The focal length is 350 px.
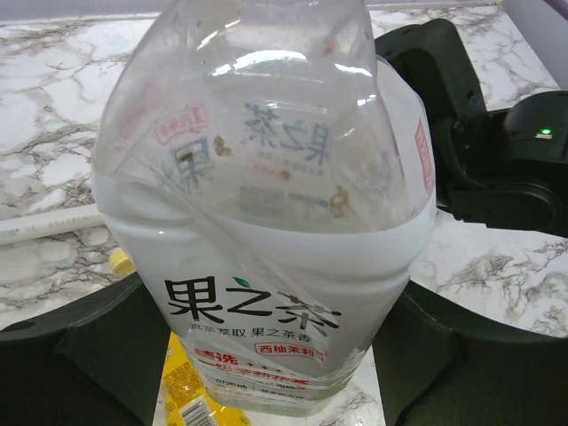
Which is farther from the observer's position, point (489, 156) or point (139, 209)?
point (489, 156)

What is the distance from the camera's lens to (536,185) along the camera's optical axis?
0.622 feet

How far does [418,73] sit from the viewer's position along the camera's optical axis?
202mm

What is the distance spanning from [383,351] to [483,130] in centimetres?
18.6

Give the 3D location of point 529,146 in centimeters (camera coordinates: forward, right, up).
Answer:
(19.3, 13.6, 4.0)

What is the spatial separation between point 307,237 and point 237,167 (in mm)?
20

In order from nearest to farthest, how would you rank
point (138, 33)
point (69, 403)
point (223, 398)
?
1. point (69, 403)
2. point (223, 398)
3. point (138, 33)

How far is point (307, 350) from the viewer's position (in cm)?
10.5

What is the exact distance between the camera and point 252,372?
125 millimetres

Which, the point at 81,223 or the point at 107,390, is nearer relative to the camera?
the point at 107,390

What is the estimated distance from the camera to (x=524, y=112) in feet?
0.70

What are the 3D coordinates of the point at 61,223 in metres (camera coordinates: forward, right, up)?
(0.369, -0.241, -0.006)

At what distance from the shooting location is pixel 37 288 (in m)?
0.36

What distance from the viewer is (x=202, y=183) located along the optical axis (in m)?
0.07

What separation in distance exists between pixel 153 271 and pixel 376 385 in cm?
36.6

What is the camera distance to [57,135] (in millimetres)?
433

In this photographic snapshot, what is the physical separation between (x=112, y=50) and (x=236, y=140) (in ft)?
1.79

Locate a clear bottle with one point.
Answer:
[266, 204]
